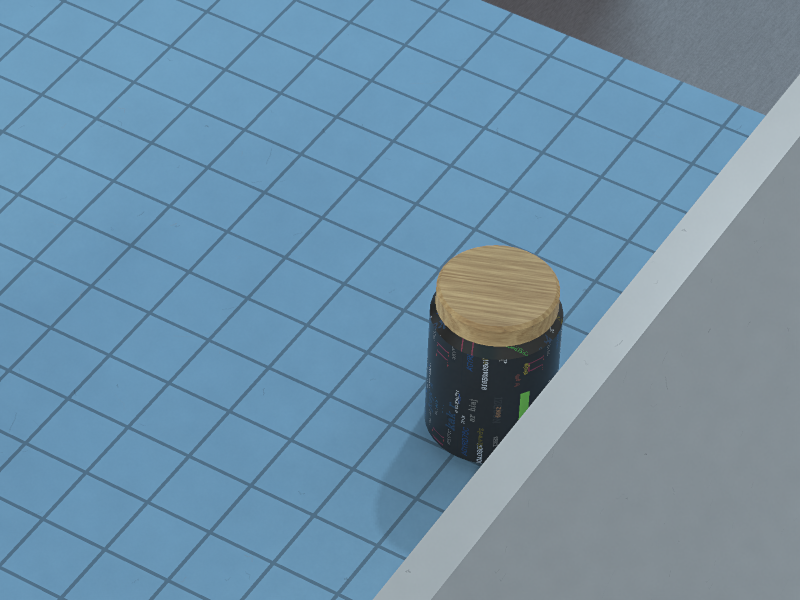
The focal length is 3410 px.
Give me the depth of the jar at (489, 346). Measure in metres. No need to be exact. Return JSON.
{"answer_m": 1.8}
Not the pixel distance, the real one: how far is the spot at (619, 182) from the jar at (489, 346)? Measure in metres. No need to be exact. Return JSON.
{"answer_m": 0.3}
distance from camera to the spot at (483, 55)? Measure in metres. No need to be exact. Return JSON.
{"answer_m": 2.1}
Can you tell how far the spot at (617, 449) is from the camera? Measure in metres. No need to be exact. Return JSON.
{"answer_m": 1.5}
